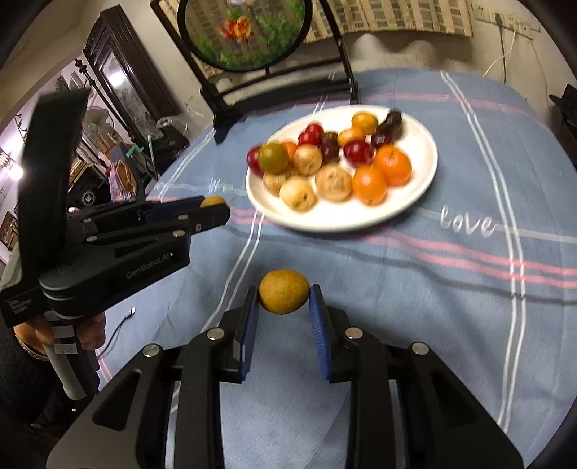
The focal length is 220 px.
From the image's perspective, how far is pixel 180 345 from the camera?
8.68 inches

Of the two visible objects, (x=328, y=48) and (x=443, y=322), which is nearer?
(x=443, y=322)

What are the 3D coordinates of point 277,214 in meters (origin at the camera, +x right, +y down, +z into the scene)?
(-0.009, -0.023, 0.241)

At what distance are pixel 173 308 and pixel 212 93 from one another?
0.501 m

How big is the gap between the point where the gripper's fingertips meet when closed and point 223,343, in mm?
60

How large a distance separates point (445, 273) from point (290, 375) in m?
0.166

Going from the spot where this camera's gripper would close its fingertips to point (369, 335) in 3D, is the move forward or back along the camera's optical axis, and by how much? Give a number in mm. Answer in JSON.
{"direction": "back", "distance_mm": 54}

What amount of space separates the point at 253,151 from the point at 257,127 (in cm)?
21.2

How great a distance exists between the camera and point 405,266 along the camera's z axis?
17.7 centimetres

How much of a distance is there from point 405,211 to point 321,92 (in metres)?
0.345

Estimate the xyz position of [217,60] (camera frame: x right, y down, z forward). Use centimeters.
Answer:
(-15.8, -40.3, 37.5)

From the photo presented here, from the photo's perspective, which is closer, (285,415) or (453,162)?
(285,415)

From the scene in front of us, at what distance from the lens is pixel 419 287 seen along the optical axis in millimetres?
161

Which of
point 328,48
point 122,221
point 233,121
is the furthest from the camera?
point 328,48

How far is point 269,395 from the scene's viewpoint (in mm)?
160

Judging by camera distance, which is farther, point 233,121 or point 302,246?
point 233,121

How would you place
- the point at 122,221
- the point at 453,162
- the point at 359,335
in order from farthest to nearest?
1. the point at 453,162
2. the point at 122,221
3. the point at 359,335

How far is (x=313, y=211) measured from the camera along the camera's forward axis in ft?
0.826

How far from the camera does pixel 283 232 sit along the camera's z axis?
0.258 meters

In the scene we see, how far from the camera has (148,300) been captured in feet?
0.933

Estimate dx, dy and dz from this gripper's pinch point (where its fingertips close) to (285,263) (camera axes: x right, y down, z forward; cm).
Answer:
(-0.1, -0.7, 10.8)

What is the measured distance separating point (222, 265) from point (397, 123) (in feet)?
0.984

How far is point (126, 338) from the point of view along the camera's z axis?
0.851 feet

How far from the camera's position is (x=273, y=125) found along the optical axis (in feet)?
1.411

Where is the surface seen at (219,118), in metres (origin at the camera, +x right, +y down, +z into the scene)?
(-0.172, -0.303, 0.500)

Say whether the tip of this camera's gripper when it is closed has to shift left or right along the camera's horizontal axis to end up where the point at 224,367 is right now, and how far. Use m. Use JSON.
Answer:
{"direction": "left", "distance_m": 0.023}

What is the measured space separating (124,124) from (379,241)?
7.072ft
